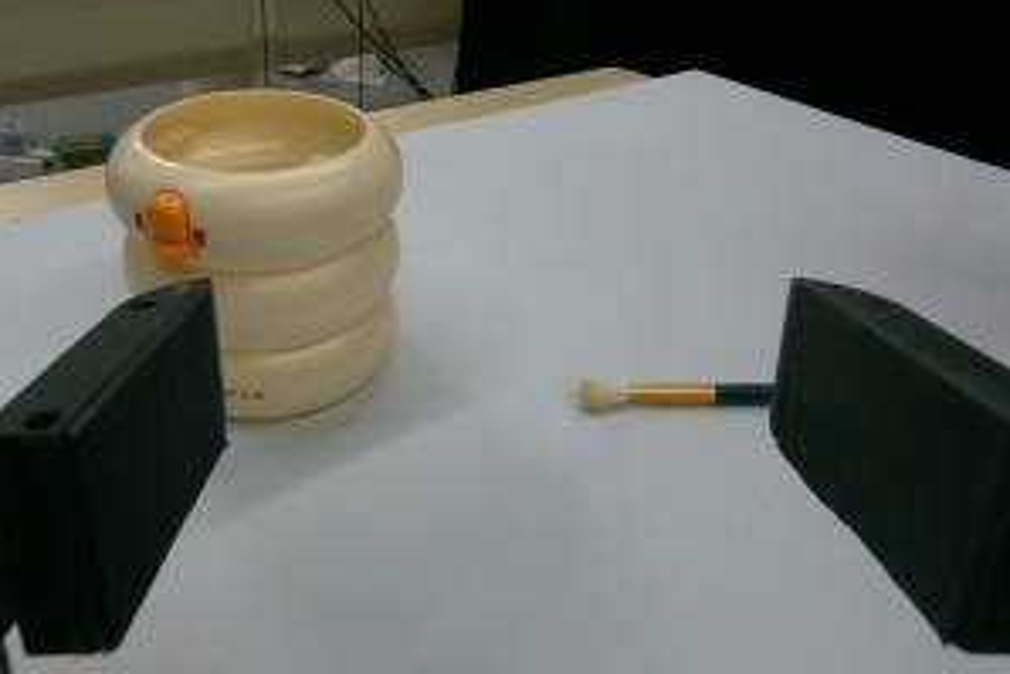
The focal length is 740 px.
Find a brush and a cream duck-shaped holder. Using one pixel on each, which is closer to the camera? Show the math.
Brush: at (601, 394), depth: about 28.4 cm
Cream duck-shaped holder: at (252, 174), depth: about 22.6 cm
Comparison: 22.6 < 28.4
Closer: cream duck-shaped holder
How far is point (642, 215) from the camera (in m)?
0.44
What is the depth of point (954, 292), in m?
0.38
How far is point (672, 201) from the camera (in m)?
0.46
